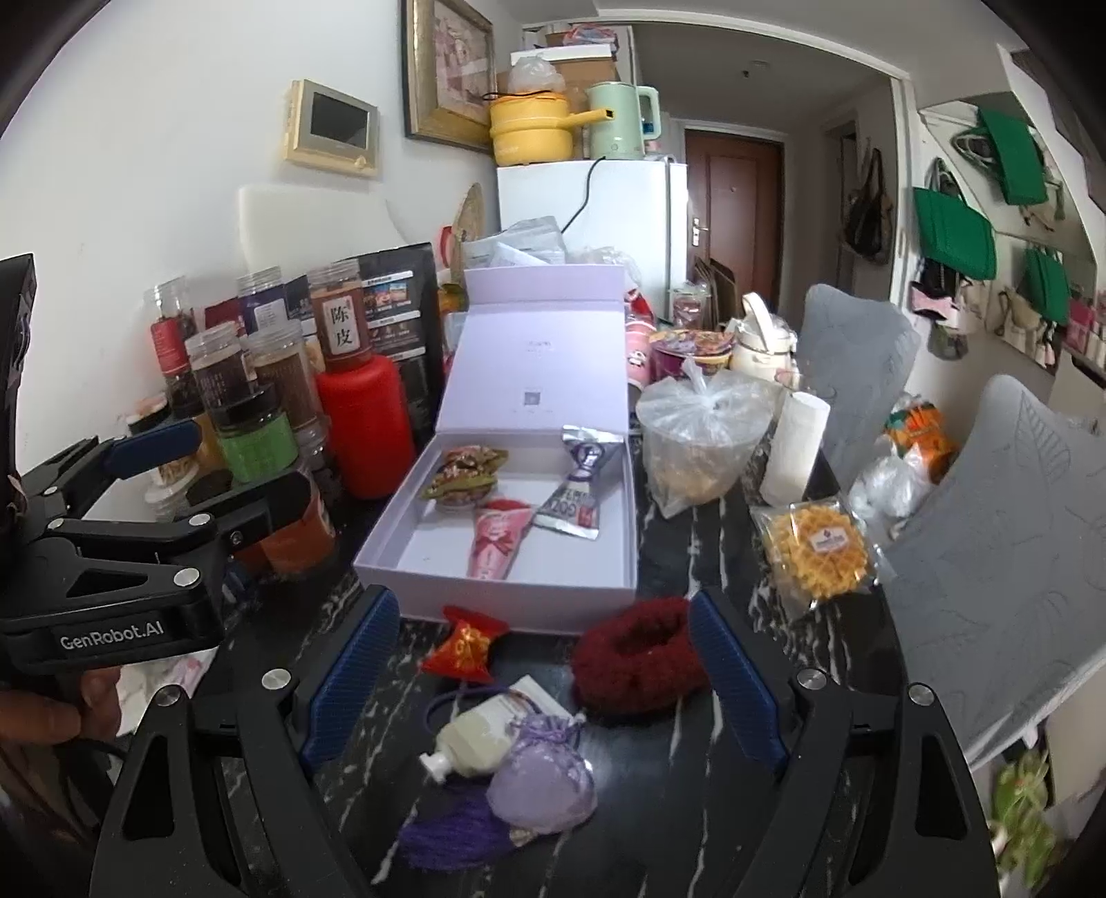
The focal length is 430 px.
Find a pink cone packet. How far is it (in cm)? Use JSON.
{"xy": [498, 546], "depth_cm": 38.9}
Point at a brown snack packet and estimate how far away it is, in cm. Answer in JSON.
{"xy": [467, 470], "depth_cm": 42.3}
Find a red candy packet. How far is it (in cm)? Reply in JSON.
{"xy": [467, 639], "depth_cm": 28.1}
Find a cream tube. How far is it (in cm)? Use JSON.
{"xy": [474, 740], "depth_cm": 22.9}
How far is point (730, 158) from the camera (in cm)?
274.7
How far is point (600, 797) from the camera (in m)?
0.208
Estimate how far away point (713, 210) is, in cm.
310.1
